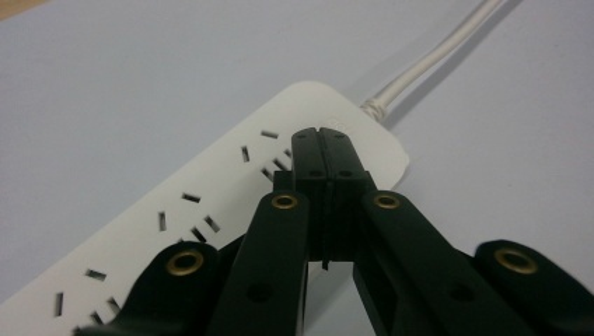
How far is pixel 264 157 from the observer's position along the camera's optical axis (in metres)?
0.128

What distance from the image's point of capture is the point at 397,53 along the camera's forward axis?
0.656 ft

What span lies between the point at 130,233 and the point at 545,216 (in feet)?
0.630

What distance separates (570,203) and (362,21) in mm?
165

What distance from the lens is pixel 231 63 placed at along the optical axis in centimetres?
19.5

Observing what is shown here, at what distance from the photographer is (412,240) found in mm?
64

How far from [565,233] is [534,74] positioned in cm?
10.5

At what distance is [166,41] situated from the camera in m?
0.203

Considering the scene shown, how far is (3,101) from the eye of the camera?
0.588 ft

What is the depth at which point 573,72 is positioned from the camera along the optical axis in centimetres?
19.6

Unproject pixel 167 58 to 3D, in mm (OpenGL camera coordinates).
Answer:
(-84, 72, -196)

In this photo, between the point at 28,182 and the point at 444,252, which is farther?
the point at 28,182

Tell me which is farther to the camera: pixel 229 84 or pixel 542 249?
pixel 229 84

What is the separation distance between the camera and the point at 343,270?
140 millimetres

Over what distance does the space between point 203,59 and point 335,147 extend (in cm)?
13.7

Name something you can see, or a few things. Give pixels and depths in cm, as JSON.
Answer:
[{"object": "strip", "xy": [210, 210], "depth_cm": 11.7}]

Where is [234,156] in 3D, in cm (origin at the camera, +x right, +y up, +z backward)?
(-2.6, 0.5, -12.8)

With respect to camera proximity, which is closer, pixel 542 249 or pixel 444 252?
pixel 444 252
